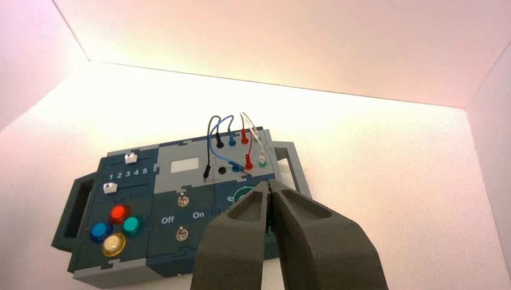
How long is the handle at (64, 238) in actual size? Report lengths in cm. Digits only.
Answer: 12.6
